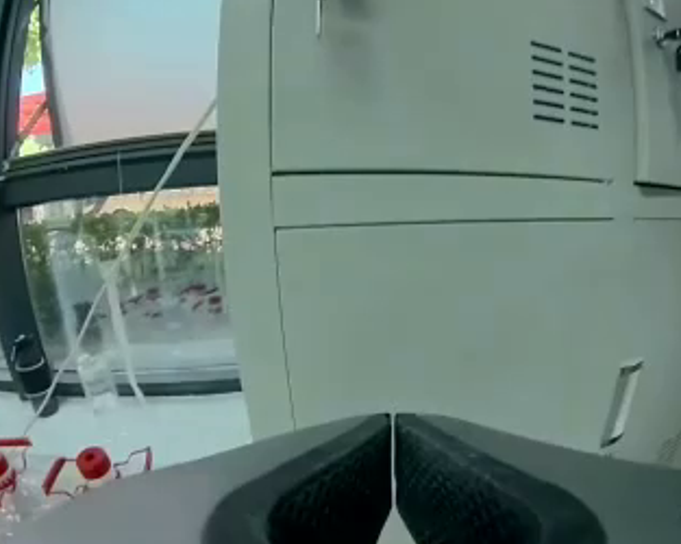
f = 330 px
Please report the distance between the lens and pixel [194, 177]. I need it in mm. Tell me briefly.
Answer: Close to 879 millimetres.
Please report the distance between the lens and pixel [294, 57]. I need it in mm. Tell me briefly.
Answer: Close to 171 millimetres.
Please report the distance between the lens and pixel [479, 388]. I need it in mm. Tell me briefly.
Answer: Close to 238 millimetres.
Please report the distance between the lens and pixel [516, 77]. I need it in mm. Tell me briefly.
Answer: Close to 184 millimetres.
Please report the distance between the lens and pixel [366, 214]. I need it in mm. Tell me briefly.
Answer: Close to 197 millimetres.
Please report the distance between the lens and pixel [577, 223]. I need it in mm. Tell me briefly.
Answer: Close to 214 millimetres.
Compute the depth of pixel [523, 275] in camera coordinates. I need it in mm. Tell me briefly.
Answer: 218 millimetres, roughly.
